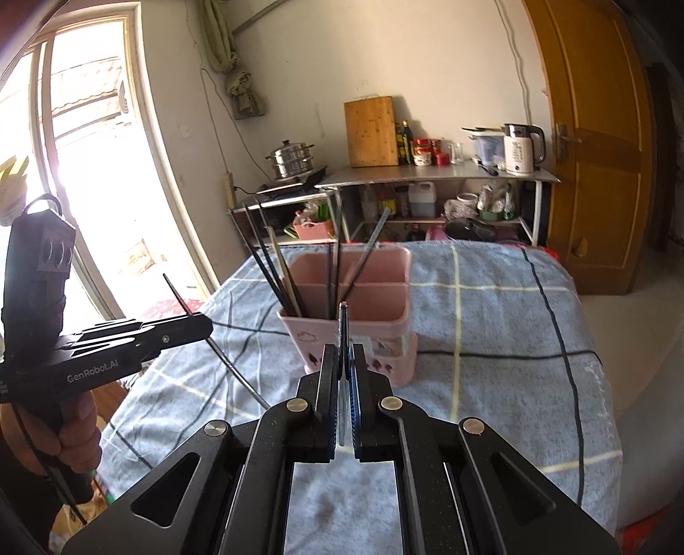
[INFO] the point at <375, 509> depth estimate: 0.183 m
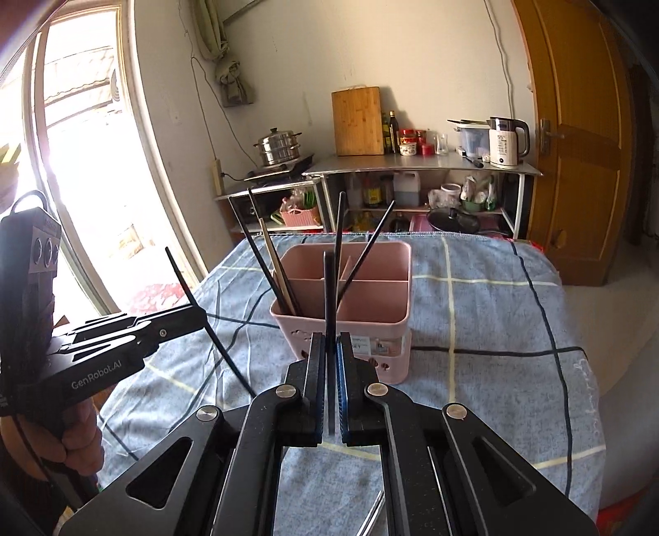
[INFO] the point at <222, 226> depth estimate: 1.565 m
